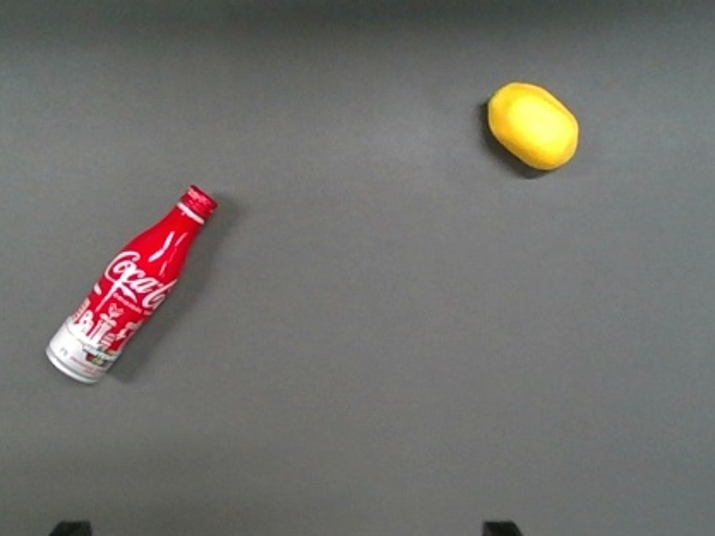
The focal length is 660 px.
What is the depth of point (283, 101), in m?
0.561
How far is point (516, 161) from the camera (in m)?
0.565
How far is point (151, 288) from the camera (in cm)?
53.5
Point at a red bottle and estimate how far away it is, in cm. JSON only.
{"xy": [139, 276], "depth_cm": 53.0}
